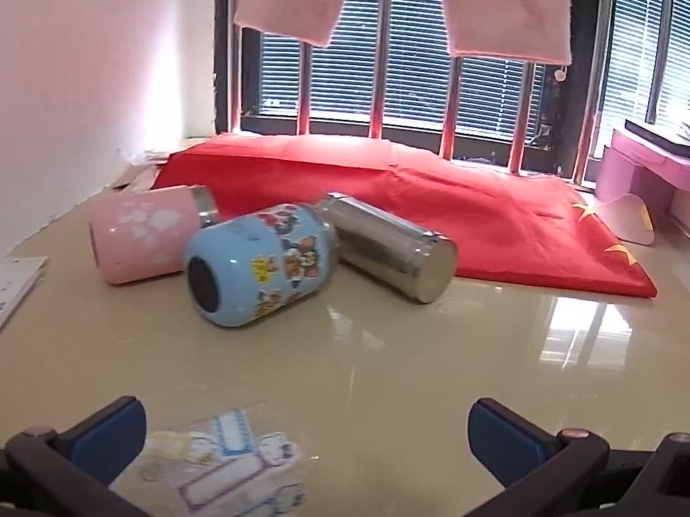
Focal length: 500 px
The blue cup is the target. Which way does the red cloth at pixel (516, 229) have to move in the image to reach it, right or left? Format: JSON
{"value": "left"}
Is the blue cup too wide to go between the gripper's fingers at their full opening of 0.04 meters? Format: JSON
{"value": true}
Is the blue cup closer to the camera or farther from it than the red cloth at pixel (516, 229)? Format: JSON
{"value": "closer"}
